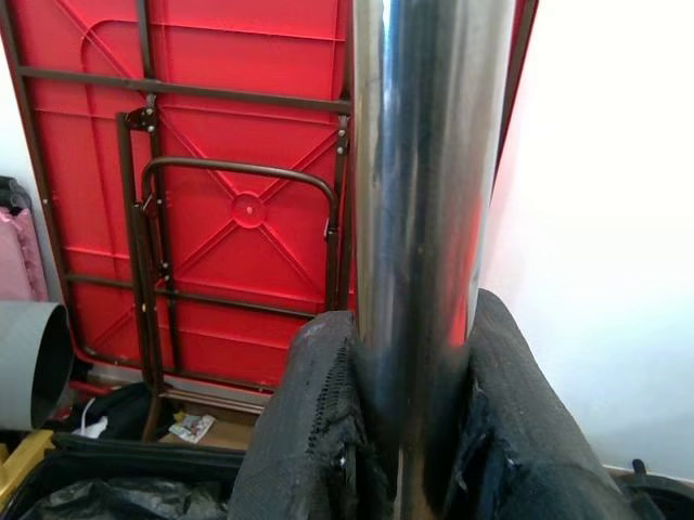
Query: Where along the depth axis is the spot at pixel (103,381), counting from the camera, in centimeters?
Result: 120.2
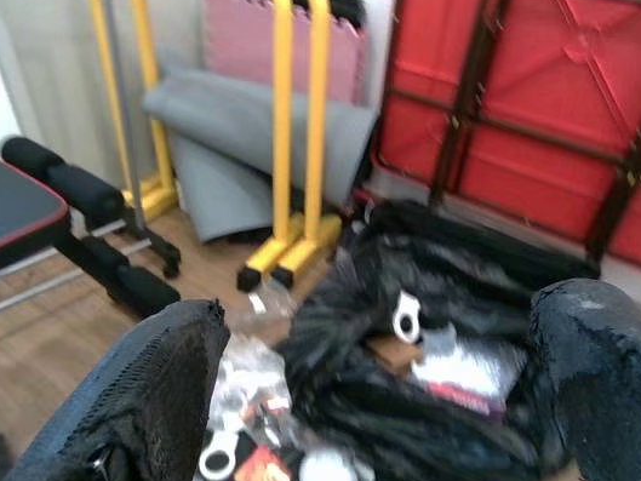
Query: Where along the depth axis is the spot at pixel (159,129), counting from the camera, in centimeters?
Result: 141.8
